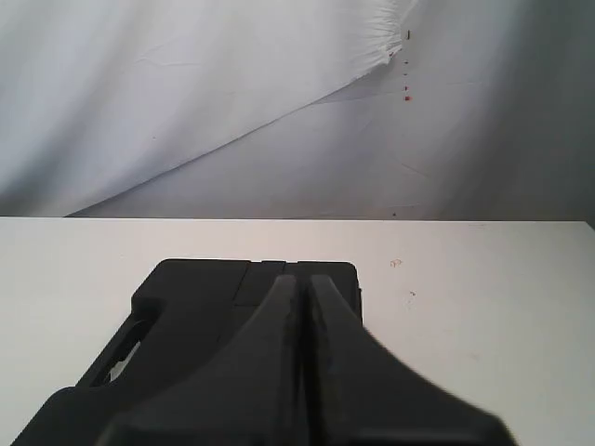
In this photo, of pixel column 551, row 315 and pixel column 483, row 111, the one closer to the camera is pixel column 551, row 315.
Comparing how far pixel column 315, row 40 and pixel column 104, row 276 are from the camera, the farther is pixel column 315, row 40.
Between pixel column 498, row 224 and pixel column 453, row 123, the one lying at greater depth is pixel column 453, row 123.
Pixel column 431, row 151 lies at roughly 0.899 m from the camera.
